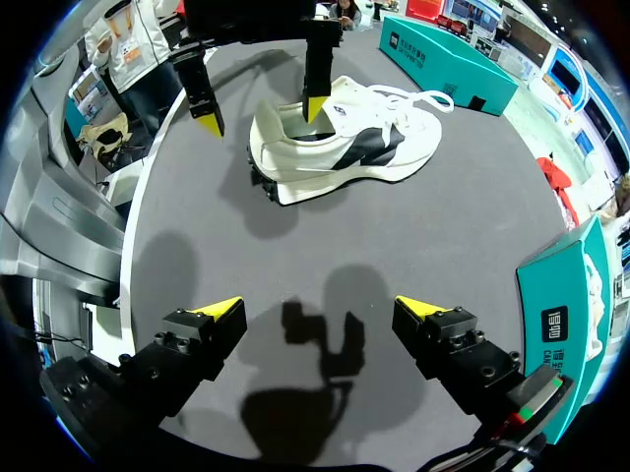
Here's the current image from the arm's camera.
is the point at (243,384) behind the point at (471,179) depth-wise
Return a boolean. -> false
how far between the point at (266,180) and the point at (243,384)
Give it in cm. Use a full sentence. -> A string stretched from the point at (266,180) to the point at (243,384) would measure 25.2 centimeters.
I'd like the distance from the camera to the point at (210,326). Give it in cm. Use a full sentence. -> The camera sees the point at (210,326) at a depth of 6.8 centimeters.
